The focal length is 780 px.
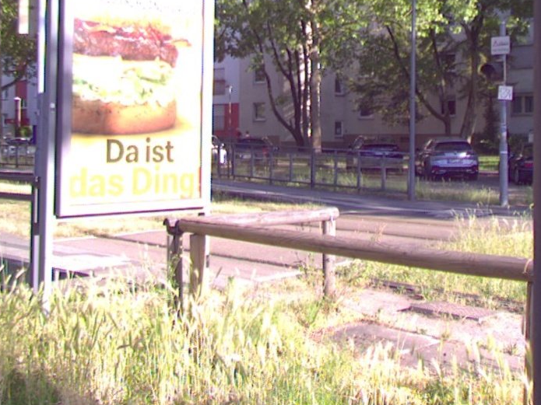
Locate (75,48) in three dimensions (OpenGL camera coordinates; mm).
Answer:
(-1355, 1045, -5404)

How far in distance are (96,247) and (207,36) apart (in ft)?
14.4

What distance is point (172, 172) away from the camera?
607 cm

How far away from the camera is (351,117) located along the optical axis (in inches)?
2085

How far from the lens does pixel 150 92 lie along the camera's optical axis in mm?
5852

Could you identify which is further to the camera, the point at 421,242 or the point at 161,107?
the point at 421,242

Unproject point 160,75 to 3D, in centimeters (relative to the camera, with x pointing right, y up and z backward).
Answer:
(-84, 95, -594)

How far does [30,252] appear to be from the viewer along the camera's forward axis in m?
9.54

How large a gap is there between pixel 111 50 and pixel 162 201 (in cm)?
118

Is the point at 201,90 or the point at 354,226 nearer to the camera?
the point at 201,90

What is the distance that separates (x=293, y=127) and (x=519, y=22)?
56.5ft

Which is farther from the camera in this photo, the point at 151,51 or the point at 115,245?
the point at 115,245

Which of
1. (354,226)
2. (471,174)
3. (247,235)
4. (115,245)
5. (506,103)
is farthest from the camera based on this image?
(506,103)

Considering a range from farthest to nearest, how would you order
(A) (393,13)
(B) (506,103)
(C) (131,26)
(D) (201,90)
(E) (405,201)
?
1. (B) (506,103)
2. (A) (393,13)
3. (E) (405,201)
4. (D) (201,90)
5. (C) (131,26)

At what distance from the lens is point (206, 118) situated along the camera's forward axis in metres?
6.23

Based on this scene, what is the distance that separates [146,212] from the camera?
19.5 ft

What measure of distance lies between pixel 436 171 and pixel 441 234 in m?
14.8

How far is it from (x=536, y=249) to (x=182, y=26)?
4.82m

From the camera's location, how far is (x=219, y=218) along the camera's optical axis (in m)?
5.18

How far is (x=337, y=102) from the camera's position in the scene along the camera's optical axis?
173 feet

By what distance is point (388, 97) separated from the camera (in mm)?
46165

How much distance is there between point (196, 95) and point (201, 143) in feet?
1.23

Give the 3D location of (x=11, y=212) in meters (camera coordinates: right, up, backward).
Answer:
(-4.71, -0.15, -14.53)
